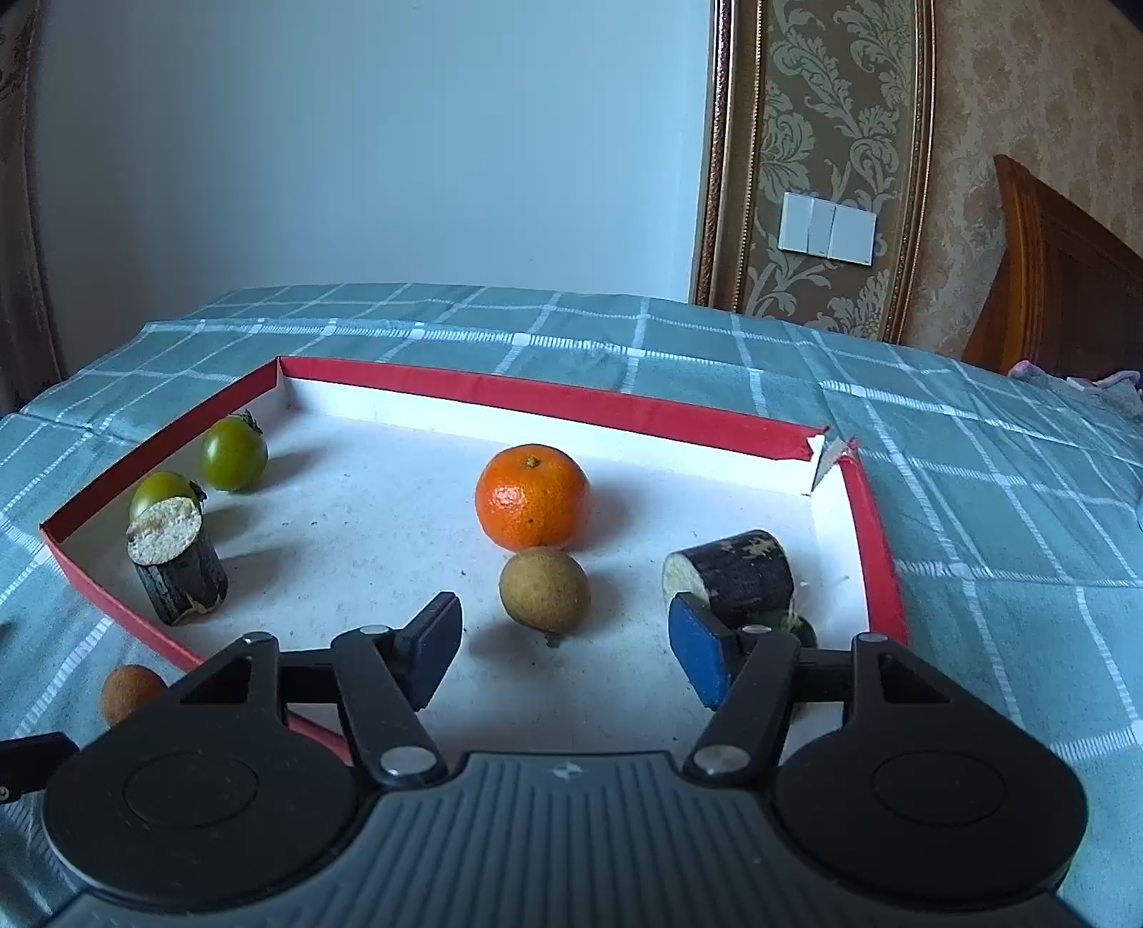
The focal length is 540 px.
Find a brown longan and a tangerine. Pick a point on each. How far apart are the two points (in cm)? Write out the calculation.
Brown longan: pixel (544, 588), depth: about 16.0 cm
Tangerine: pixel (532, 495), depth: about 18.7 cm
Gap in the image plane: about 2.8 cm
Depth gap = 18.7 - 16.0 = 2.7 cm
Total distance = sqrt(gap in the image plane^2 + depth gap^2) = sqrt(2.8^2 + 2.7^2) = 3.9 cm
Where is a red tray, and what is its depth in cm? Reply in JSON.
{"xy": [542, 397], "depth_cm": 25.8}
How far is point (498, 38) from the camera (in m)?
0.565
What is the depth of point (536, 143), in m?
0.660
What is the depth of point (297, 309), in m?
0.498
